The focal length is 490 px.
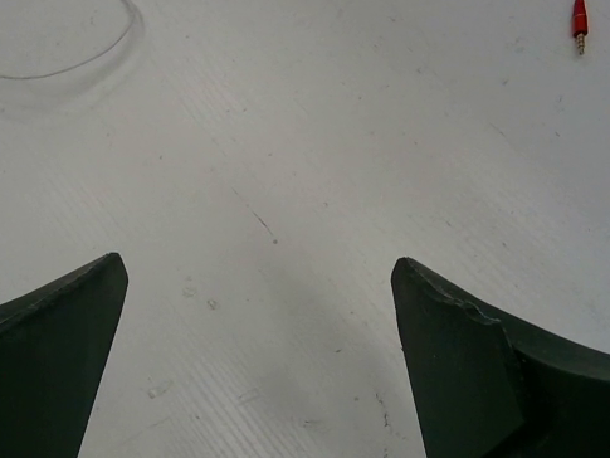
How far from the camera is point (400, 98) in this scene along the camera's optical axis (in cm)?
28.8

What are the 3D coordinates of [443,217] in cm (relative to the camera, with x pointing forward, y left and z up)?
(26.6, -7.3, 0.7)

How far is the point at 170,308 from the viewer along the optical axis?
27.0 centimetres

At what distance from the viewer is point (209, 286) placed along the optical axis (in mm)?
271

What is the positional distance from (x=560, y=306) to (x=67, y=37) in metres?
0.348

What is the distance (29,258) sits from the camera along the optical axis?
11.34 inches

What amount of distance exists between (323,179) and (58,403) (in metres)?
0.198

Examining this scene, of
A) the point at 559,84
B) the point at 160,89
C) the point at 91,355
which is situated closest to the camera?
the point at 91,355

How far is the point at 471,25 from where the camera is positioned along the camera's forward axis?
0.295 meters

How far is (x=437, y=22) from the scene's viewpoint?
0.979 ft

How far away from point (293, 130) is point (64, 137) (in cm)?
15.0

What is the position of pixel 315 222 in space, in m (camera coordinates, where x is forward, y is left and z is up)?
(0.273, -0.005, 0.004)

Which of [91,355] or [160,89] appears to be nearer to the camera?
[91,355]

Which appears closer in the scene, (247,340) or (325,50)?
(247,340)

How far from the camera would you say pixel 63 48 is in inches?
12.92

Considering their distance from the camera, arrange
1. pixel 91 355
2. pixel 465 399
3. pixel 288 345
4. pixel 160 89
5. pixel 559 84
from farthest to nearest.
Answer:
pixel 160 89, pixel 559 84, pixel 288 345, pixel 91 355, pixel 465 399

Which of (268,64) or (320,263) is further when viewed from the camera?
(268,64)

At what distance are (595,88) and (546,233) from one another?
8.9 centimetres

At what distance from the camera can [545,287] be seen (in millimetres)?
251

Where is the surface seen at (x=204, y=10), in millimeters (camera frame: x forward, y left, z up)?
(322, 68, 147)

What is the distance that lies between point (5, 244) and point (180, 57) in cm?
16.1

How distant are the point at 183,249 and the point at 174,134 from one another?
0.244ft

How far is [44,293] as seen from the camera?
0.107 metres
